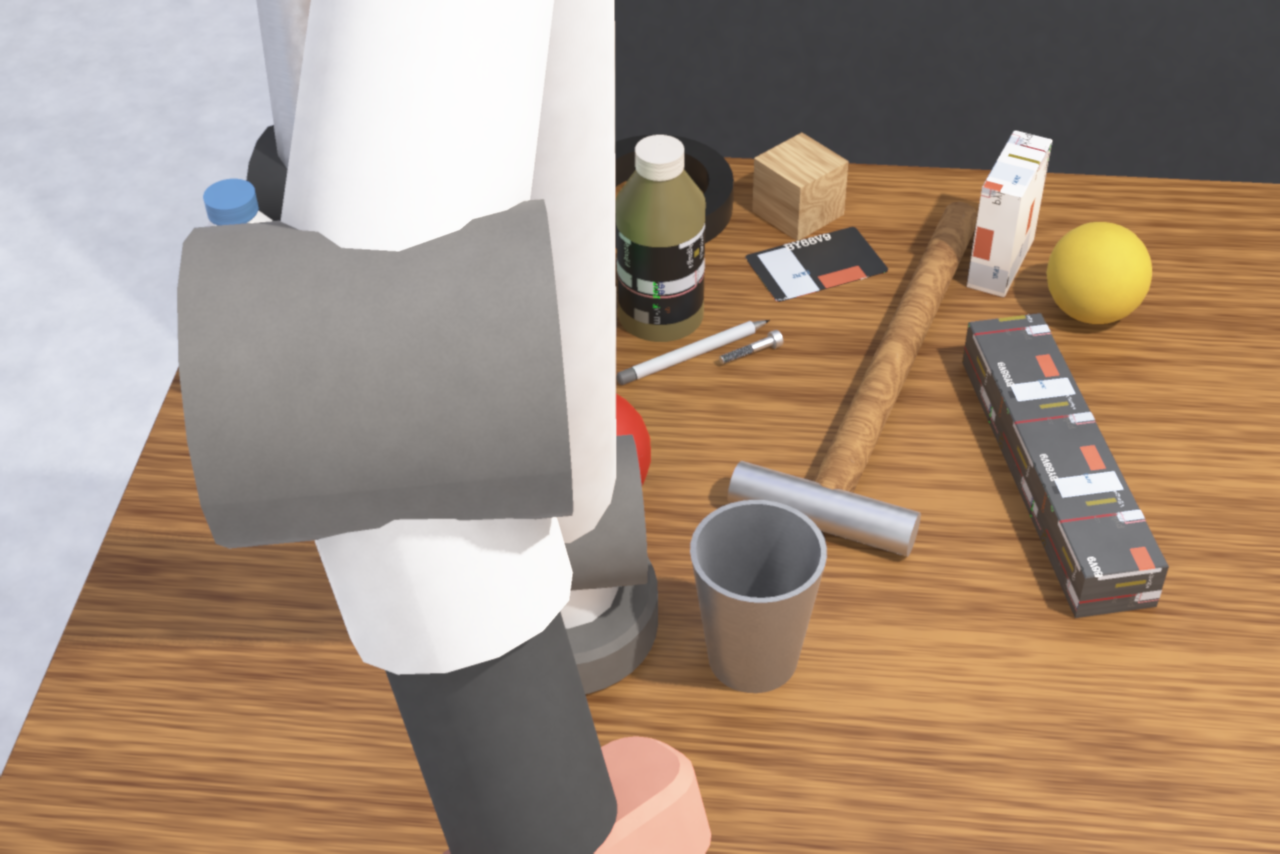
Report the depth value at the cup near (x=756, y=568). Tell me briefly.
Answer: Maybe 93.5 cm.
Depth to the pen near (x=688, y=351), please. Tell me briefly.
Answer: About 111.5 cm.
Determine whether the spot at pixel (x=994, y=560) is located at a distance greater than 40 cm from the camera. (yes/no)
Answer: yes
